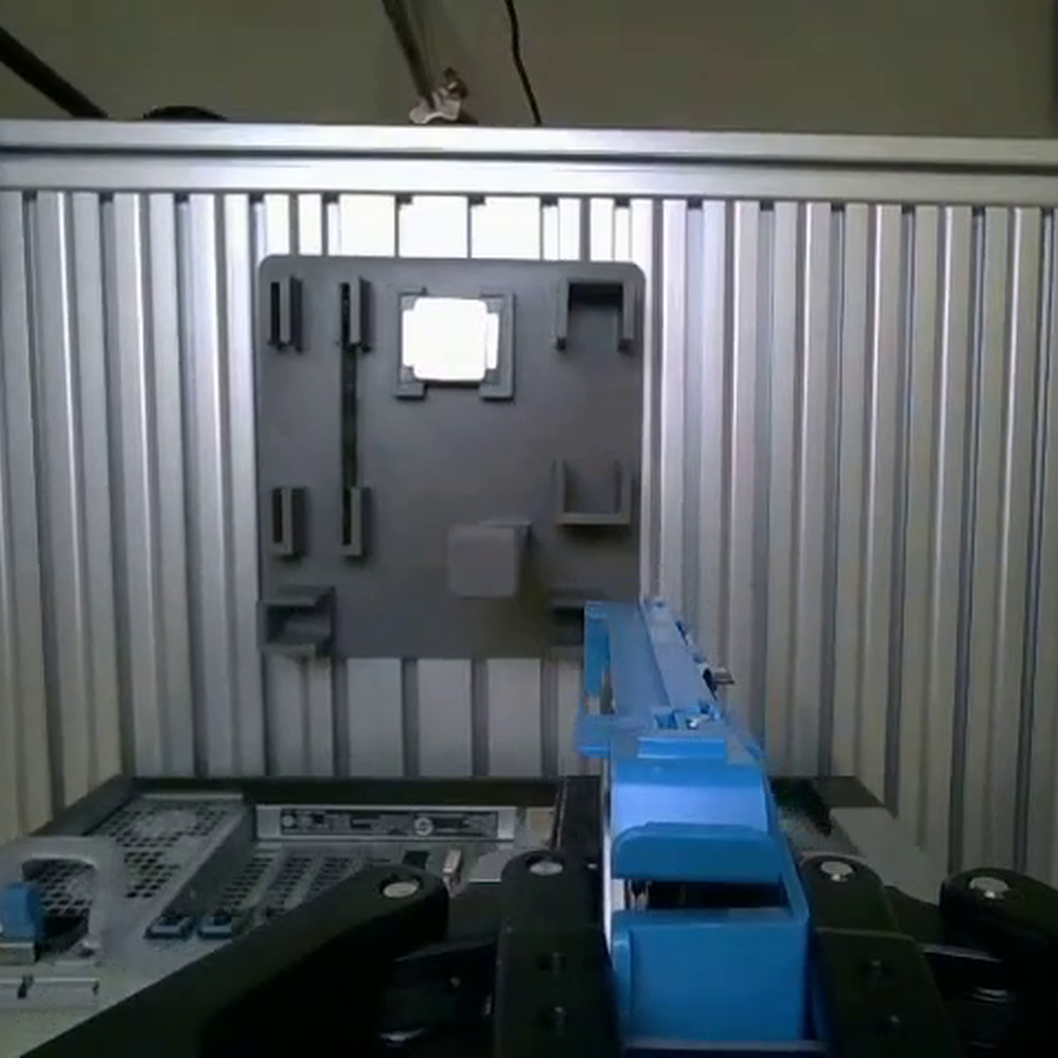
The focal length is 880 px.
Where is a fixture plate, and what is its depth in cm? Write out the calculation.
Pixel: (375, 472)
Edge pixels: (446, 657), (451, 260)
Size in pixels = sqrt((451 - 446)**2 + (657 - 260)**2) = 397 px
Real size ~ 21.5 cm
Distance from the camera = focal length * real size / size in pixels = 880 * 21.5 / 397 = 47.7 cm
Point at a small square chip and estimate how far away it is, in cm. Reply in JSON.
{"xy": [450, 340], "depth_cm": 46.1}
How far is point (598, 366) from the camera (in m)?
0.475
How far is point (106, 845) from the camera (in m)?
0.352
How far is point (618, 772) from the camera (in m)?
0.118
